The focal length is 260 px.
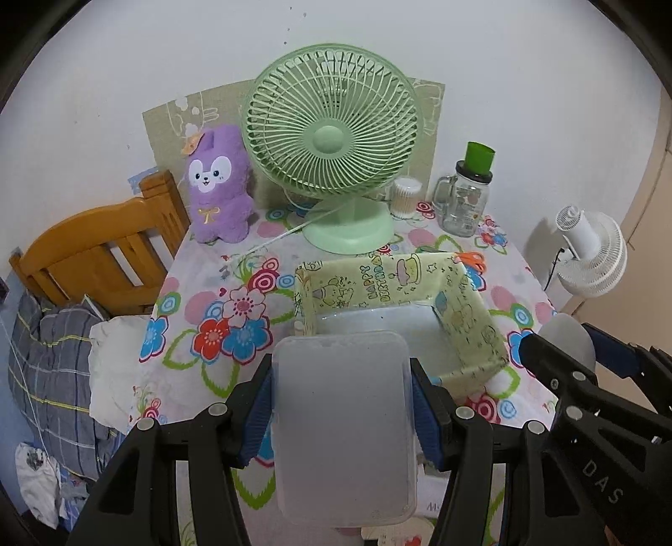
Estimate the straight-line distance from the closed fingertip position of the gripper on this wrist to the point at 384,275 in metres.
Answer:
0.187

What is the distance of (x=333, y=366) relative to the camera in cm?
9.8

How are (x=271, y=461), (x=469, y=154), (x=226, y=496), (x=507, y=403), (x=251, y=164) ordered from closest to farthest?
1. (x=226, y=496)
2. (x=271, y=461)
3. (x=507, y=403)
4. (x=469, y=154)
5. (x=251, y=164)

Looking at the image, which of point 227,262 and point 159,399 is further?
point 227,262

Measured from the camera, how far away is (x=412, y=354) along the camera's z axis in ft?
0.995

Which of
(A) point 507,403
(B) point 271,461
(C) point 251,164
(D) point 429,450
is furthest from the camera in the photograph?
(C) point 251,164

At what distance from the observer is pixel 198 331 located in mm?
331

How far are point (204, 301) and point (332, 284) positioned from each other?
21.6 cm

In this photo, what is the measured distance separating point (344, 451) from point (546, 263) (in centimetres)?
111.7

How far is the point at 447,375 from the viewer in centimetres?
19.4

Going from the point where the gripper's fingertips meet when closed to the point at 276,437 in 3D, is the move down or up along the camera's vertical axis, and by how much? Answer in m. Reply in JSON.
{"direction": "down", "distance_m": 0.022}

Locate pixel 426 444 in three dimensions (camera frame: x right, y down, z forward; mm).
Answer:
(29, 50, 72)

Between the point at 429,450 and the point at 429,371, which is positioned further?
the point at 429,371

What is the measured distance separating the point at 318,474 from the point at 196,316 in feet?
1.120

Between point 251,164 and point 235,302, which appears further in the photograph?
point 251,164

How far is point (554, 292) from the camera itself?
1016 mm

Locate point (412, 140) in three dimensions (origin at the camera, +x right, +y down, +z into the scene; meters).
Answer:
(0.088, -0.183, 0.259)

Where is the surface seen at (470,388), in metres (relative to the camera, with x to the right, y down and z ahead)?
(0.137, 0.098, 0.231)

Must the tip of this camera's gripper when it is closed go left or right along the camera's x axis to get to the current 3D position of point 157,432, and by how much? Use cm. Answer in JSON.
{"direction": "left", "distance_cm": 5.7}

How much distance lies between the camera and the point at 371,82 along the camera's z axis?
191mm

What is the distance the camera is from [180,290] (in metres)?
0.381

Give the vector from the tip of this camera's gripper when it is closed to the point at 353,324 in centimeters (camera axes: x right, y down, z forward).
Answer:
(1.9, 0.5, 20.1)

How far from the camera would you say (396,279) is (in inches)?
12.02

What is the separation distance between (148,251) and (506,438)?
2.401ft

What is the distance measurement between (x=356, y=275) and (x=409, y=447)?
0.225 meters

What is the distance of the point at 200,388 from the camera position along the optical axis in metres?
0.279

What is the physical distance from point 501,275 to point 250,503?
51.1 centimetres
